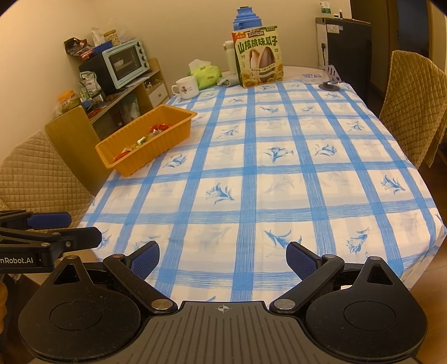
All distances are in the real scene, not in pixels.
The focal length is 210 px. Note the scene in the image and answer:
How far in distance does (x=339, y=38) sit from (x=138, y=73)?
1369 millimetres

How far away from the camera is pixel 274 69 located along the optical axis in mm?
737

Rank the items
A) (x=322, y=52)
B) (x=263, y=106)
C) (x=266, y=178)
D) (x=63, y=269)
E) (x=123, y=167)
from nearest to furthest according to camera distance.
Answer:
(x=63, y=269)
(x=266, y=178)
(x=123, y=167)
(x=263, y=106)
(x=322, y=52)

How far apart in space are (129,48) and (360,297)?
1.694 metres

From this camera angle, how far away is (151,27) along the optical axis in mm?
1146

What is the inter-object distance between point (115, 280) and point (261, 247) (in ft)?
0.852

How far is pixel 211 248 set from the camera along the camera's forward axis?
0.321m

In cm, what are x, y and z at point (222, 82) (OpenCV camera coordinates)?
(-0.1, -48.2, 81.8)

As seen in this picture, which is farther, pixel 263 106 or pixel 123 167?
pixel 263 106

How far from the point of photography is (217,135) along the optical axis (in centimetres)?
54.7

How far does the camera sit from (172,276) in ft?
0.980

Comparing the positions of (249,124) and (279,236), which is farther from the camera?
(249,124)

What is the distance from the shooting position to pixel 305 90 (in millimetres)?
678

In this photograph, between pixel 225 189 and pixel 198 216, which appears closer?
pixel 198 216

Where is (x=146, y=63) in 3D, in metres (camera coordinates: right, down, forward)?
(-0.601, -1.013, 1.327)

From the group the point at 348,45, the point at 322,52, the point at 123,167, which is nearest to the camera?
the point at 123,167

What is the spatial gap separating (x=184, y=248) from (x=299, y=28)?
1533mm

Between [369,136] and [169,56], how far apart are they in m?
1.530

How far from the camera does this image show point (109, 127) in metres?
1.394

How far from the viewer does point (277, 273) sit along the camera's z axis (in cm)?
27.0

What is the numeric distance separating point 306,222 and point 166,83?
1666 mm

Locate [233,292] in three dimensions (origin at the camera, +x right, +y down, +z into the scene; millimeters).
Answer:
(14, 136, 265)

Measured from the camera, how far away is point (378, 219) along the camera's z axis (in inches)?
11.12
